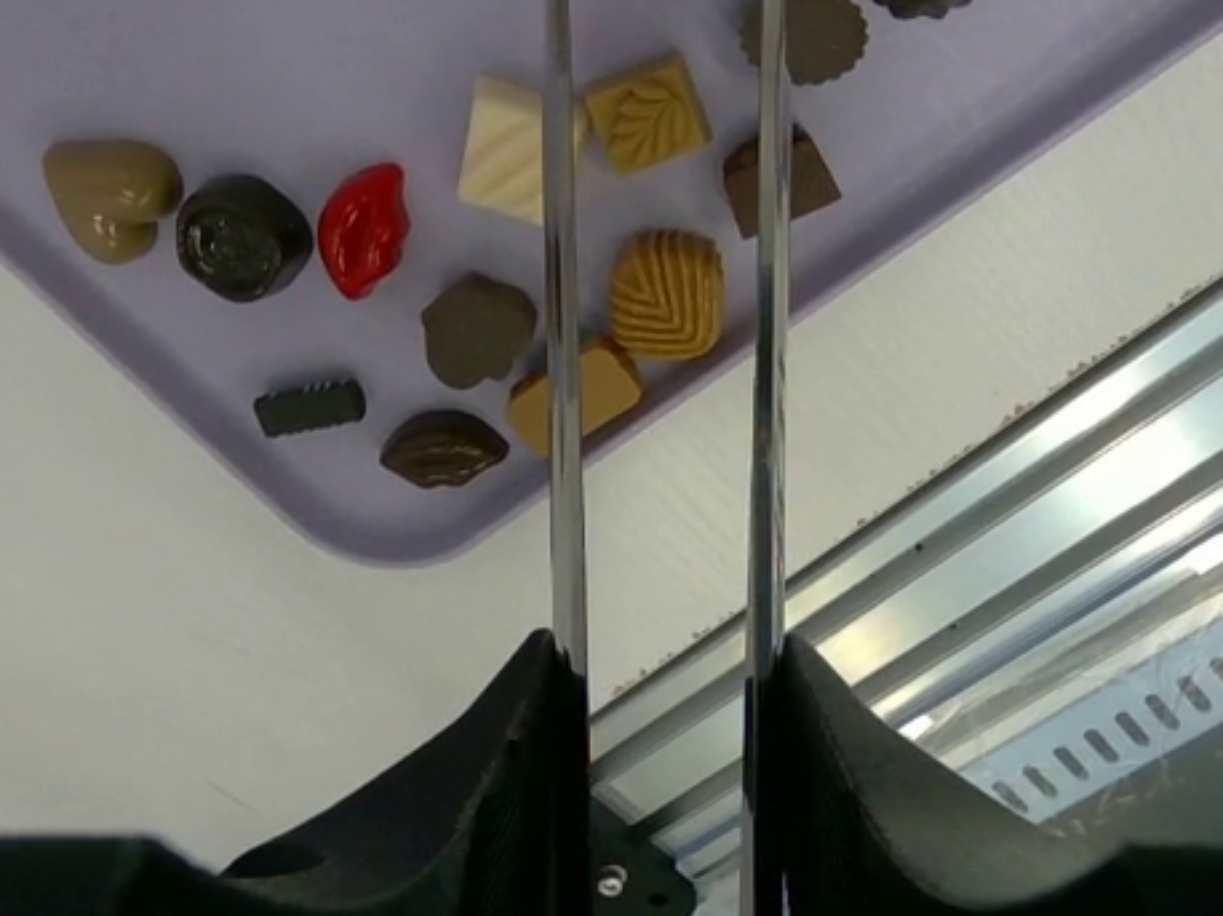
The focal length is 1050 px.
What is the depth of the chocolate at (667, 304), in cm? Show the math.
Physical size: about 2.9 cm
Endpoints: (667, 228), (667, 359)
Size in the image = 359 - 228 = 131 px
Distance = focal length * physical size / size in the image = 1050 * 2.9 / 131 = 23.2 cm
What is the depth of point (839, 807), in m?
0.089
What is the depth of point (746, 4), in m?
0.222
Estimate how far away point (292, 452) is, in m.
0.277
